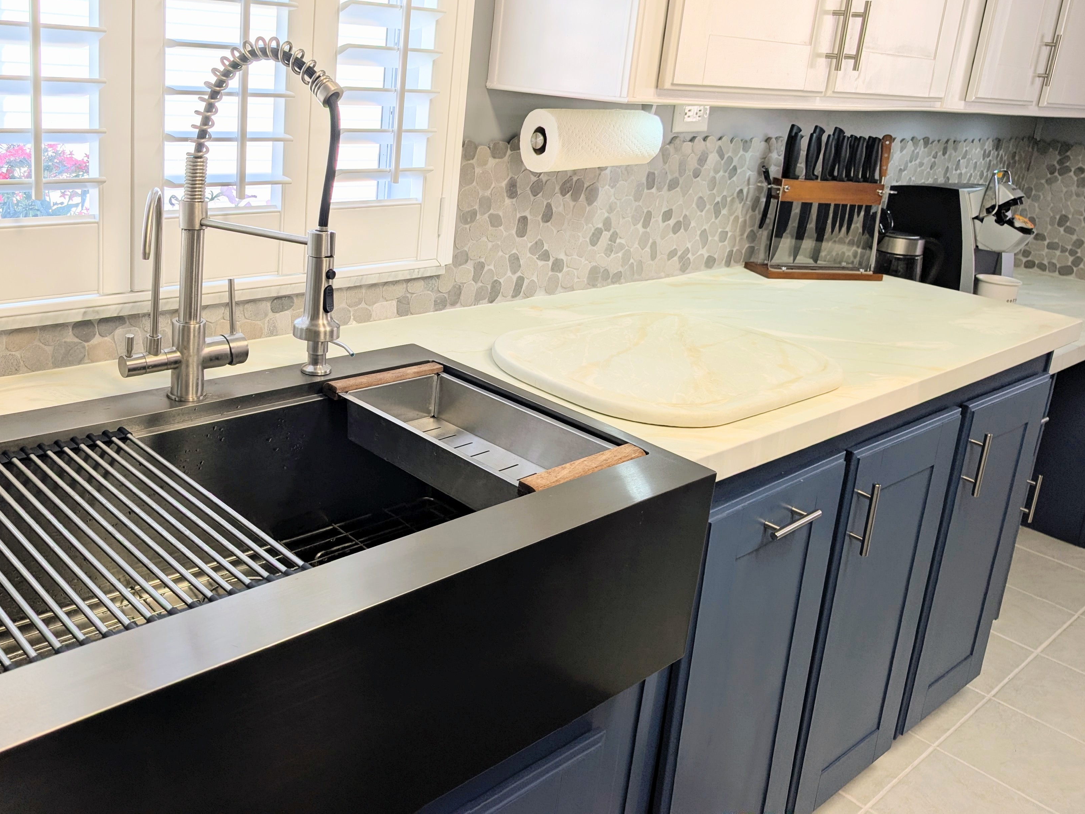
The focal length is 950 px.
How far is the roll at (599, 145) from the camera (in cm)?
176.4
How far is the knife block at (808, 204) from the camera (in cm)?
228.1
